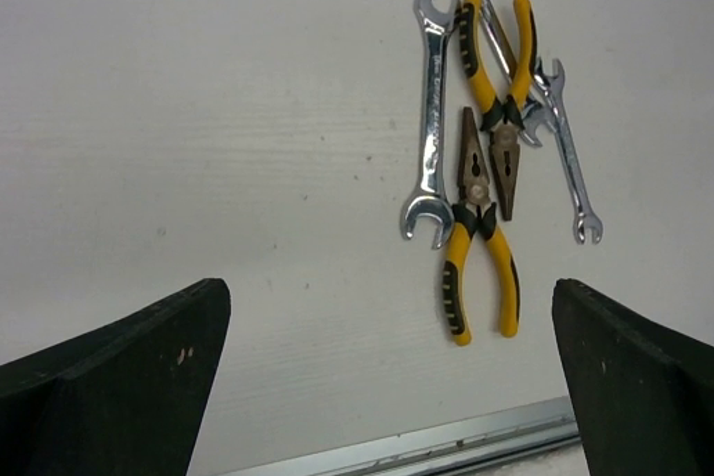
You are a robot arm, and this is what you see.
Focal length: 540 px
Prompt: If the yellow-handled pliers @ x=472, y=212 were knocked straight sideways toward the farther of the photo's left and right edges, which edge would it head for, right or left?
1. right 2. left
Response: 2.

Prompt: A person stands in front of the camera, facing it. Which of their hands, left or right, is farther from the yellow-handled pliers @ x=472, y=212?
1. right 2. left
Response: 1.

